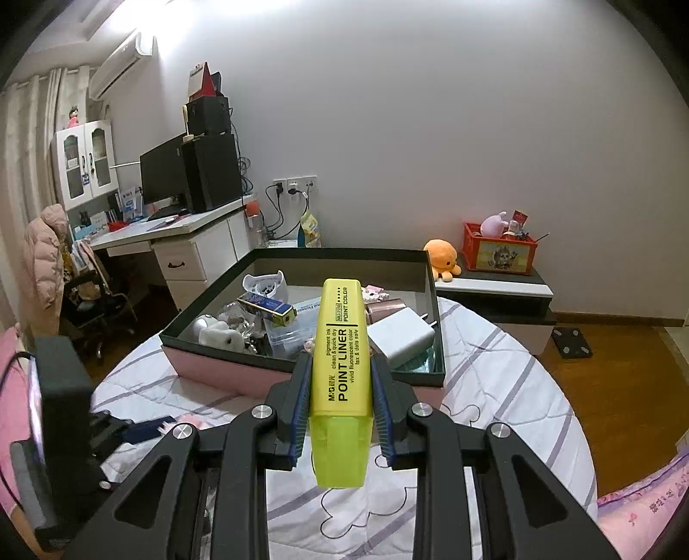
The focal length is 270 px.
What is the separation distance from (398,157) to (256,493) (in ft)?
4.160

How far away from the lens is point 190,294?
3.598ft

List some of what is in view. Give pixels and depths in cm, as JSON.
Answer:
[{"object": "monitor", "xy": [164, 172], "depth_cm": 120.5}, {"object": "yellow highlighter", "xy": [342, 345], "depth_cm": 11.3}, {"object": "blue-gold carton", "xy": [267, 306], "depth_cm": 27.5}, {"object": "white charger", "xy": [401, 336], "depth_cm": 20.5}, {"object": "orange plush", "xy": [444, 259], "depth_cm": 97.8}]

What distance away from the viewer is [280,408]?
0.080 m

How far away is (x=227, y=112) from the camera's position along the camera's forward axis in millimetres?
1020

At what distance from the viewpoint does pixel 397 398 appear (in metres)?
0.083

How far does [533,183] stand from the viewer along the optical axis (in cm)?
94.3

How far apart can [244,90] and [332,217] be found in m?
0.874

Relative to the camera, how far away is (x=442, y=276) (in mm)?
1006

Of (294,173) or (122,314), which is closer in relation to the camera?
(294,173)

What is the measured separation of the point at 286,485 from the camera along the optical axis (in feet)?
0.512

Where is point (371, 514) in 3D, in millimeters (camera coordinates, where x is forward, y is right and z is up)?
(132, 22, -146)

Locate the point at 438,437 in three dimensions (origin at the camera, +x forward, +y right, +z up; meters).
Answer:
(0.063, 0.028, -0.040)

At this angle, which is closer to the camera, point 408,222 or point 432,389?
point 432,389

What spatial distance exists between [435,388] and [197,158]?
1.249 metres

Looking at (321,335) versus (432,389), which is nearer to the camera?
(321,335)

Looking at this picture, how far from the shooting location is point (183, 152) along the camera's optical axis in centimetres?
93.6

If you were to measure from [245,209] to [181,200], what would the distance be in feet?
1.665
